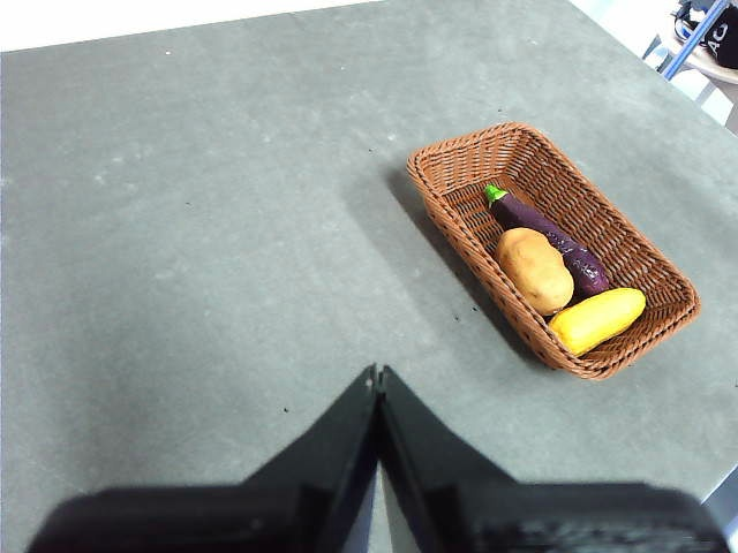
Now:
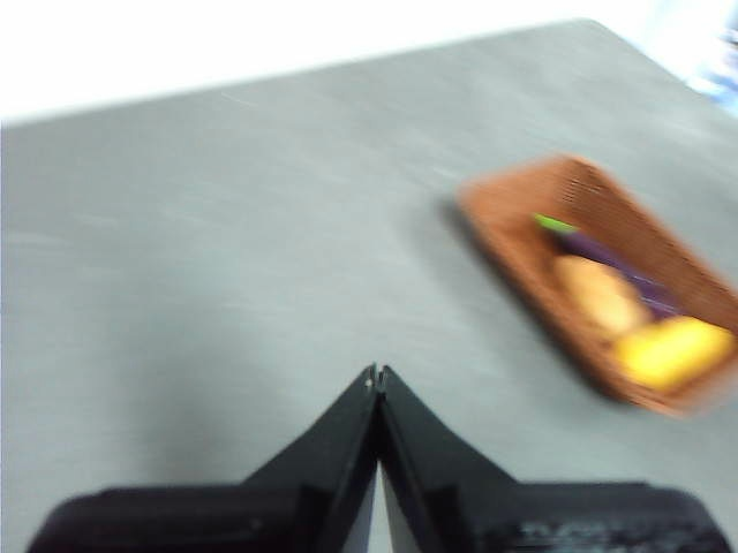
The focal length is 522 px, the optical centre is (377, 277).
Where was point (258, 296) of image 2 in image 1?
[190, 267]
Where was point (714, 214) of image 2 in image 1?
[657, 187]
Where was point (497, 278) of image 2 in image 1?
[444, 249]
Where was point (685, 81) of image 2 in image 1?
[634, 52]
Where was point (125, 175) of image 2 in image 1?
[39, 132]
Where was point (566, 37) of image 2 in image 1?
[519, 1]
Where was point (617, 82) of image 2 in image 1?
[568, 50]
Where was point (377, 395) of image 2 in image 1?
on the gripper
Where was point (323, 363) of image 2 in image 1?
[260, 338]
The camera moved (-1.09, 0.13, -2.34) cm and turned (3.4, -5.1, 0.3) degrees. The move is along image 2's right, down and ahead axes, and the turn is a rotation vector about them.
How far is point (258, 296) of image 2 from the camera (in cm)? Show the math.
Match in image 1: (190, 267)
Lens distortion: small
With the camera's turn undone = (190, 267) rotated by (-3.4, 5.1, -0.3) degrees = (241, 299)
Disparity in x = 241 - 258 = -17 px
Pixels from centre = 241 - 377 = -136 px
Depth = (focal length × move right - pixels from centre × move ahead) / disparity = (522 × (-1.09) - (-136) × (-2.34)) / (-17) = (-568.98 - 318.24) / (-17) = -887.22 / (-17) = 52.2 cm
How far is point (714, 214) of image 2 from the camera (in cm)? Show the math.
Match in image 1: (657, 187)
Lens distortion: small
With the camera's turn undone = (657, 187) rotated by (-3.4, 5.1, -0.3) degrees = (717, 213)
Disparity in x = 717 - 714 = 3 px, too small to triangulate
Depth by eye ≈ 70.3 cm
